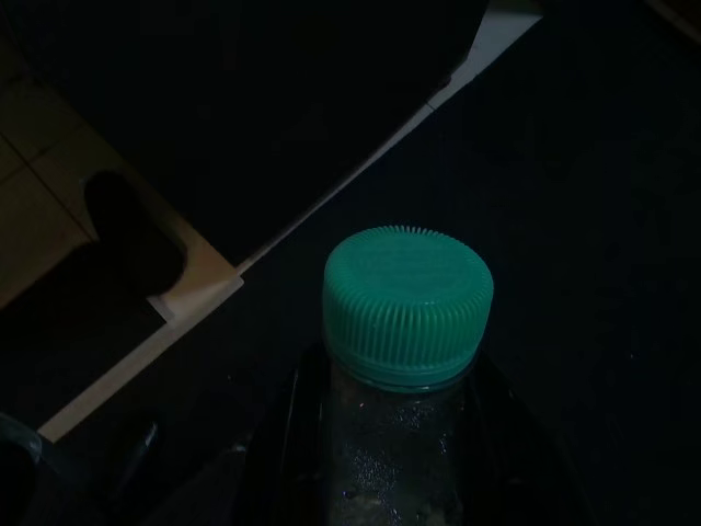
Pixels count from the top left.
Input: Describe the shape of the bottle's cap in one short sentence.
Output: The cap is a short, round cylinder with a flat top and ridged sides.
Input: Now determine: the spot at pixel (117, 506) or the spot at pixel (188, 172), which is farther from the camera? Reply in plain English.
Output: The spot at pixel (117, 506) lies farther out.
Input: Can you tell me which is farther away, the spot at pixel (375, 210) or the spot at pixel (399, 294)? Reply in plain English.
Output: The farther one is the spot at pixel (375, 210).
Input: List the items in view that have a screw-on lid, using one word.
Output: Bottle
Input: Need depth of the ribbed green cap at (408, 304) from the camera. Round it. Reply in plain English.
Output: About 0.07 m from the camera.
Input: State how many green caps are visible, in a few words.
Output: Just one green cap.
